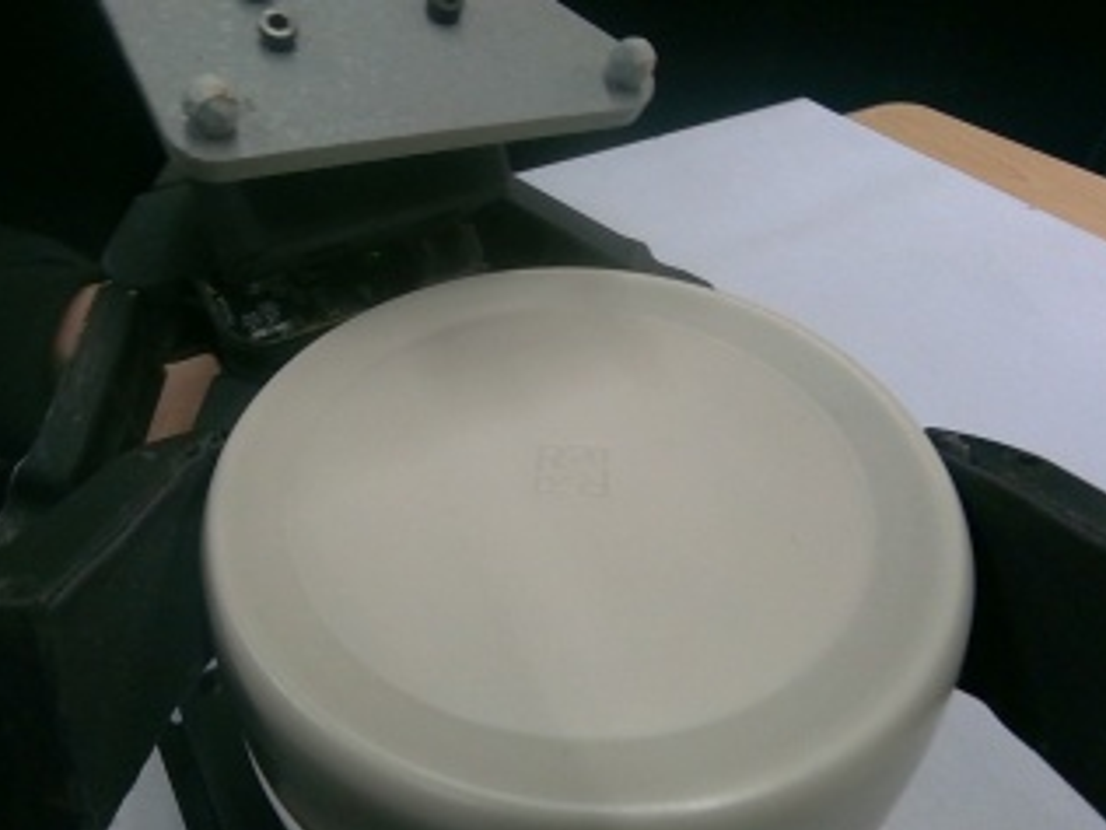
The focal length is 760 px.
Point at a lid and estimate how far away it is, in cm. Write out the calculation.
Location: (586, 562)
Edges: (208, 551), (967, 551)
Apparent size = 967 − 208 = 759 px
True size ≈ 7.3 cm
Distance from the camera = focal length × true size / apparent size = 760 × 7.3 / 759 = 7.3 cm
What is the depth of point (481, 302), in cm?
9.9
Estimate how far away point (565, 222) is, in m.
0.145
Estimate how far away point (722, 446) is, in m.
0.082
